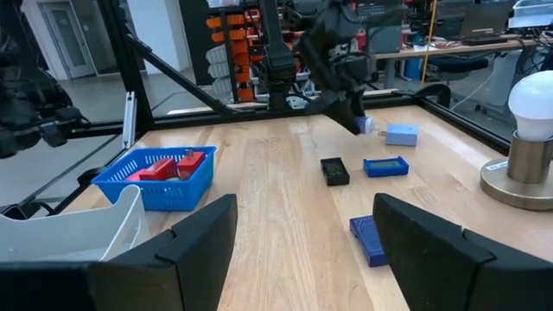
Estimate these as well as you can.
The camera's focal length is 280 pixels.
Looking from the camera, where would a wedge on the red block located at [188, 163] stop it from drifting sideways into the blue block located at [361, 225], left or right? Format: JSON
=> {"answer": "right"}
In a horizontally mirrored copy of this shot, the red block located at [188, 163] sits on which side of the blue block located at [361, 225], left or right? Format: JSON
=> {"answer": "right"}
